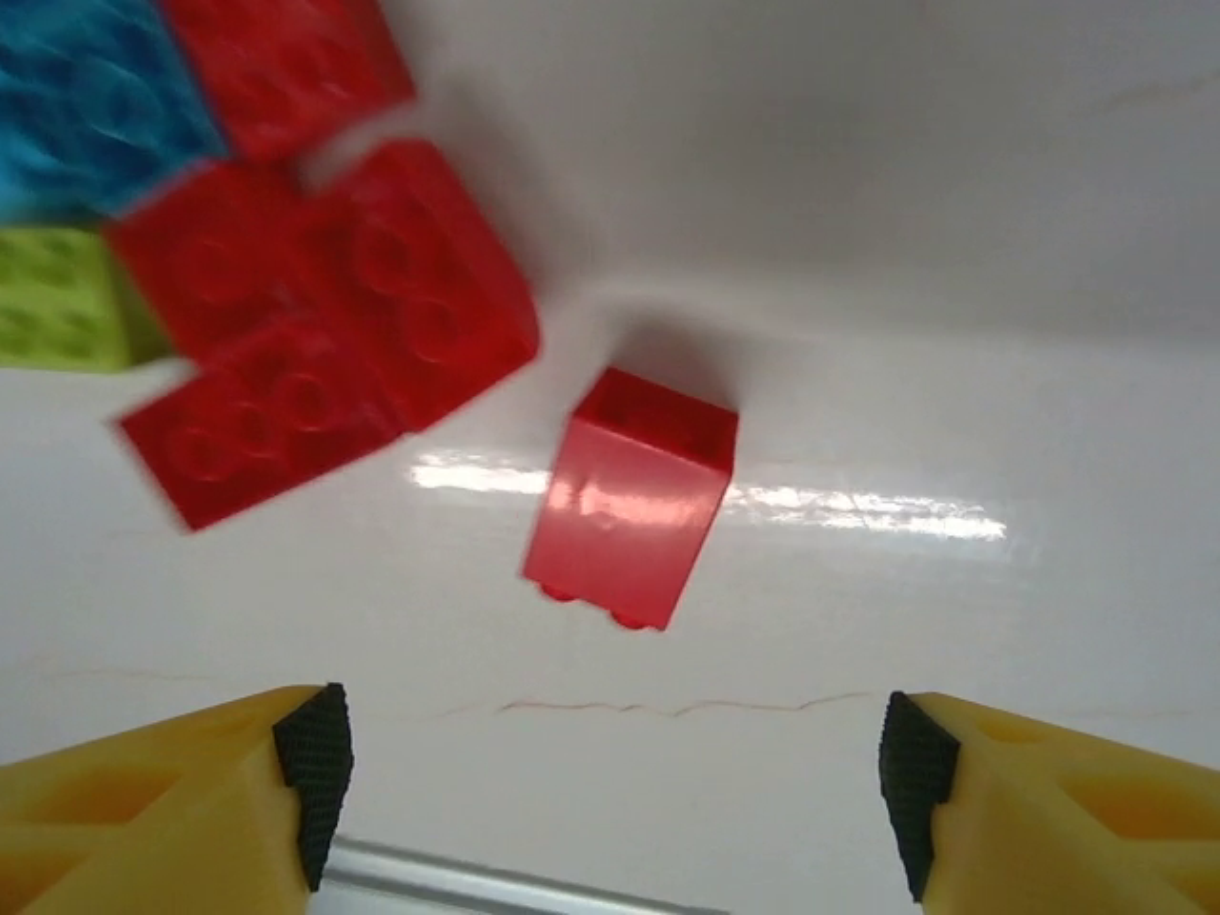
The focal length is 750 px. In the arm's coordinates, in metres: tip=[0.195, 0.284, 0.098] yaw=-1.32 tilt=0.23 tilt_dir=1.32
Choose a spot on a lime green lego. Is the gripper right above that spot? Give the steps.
Lime green lego: pixel (73, 313)
Going straight down, the gripper lands at: (670, 543)
Offset right in the image ≈ -0.134 m
Offset up in the image ≈ 0.036 m
Image right, in the arm's axes = (cos(yaw), sin(yaw)) = (cos(-1.32), sin(-1.32)) = (0.248, -0.969)
Image up, in the arm's axes = (-sin(yaw), cos(yaw)) = (0.969, 0.248)
Move = offset right × image right + offset up × image up = -0.134 × (0.248, -0.969) + 0.036 × (0.969, 0.248) = (0.002, 0.139) m
Goal = tip + move = (0.195, 0.284) + (0.002, 0.139) = (0.197, 0.423) m
Distance to move = √(0.002² + 0.139²) = 0.139 m
Lined up (within 0.02 m)? 0.139 ≥ 0.02, so no
